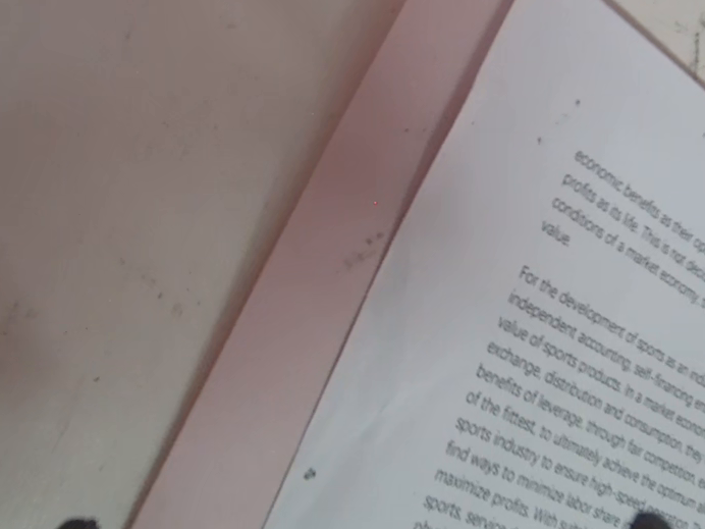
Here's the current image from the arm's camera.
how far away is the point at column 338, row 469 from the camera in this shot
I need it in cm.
14.6 centimetres.

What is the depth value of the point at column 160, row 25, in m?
0.120 metres.

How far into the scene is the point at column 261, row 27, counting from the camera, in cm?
12.8 centimetres.

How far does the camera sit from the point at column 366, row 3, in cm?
13.6 centimetres.

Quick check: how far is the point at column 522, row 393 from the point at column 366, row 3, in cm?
9.0 centimetres.

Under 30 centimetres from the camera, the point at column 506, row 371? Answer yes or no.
Yes.

